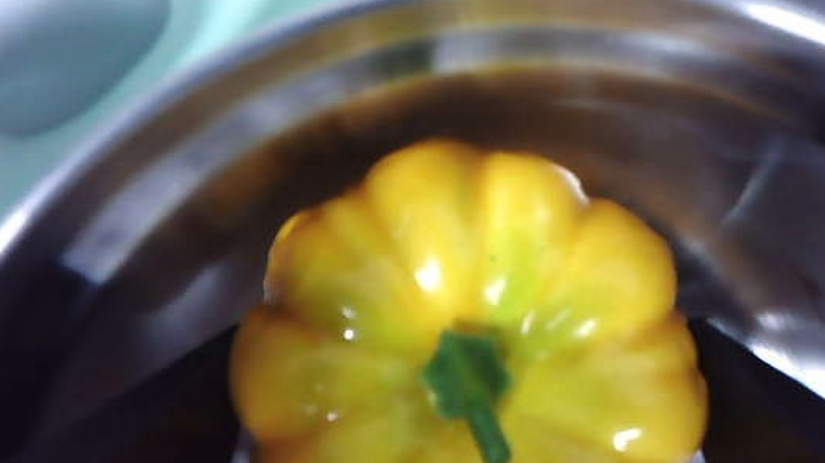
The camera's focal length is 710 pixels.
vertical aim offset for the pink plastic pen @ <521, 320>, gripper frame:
Not found.
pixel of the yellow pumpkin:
<468, 275>
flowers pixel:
Can't see any flowers.
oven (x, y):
Not in the image.
